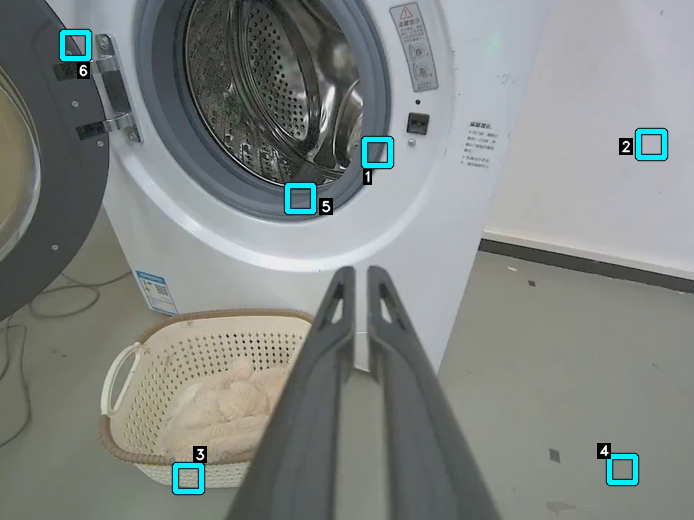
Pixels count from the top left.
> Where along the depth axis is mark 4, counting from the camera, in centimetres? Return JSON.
{"answer_cm": 56.3}
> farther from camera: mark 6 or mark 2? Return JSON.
{"answer": "mark 2"}
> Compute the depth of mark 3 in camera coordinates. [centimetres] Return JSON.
{"answer_cm": 47.3}
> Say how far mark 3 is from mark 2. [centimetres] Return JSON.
{"answer_cm": 108.5}
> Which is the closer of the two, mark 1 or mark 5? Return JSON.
{"answer": "mark 1"}
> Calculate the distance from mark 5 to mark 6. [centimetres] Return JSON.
{"answer_cm": 33.3}
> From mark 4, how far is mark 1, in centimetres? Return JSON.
{"answer_cm": 65.8}
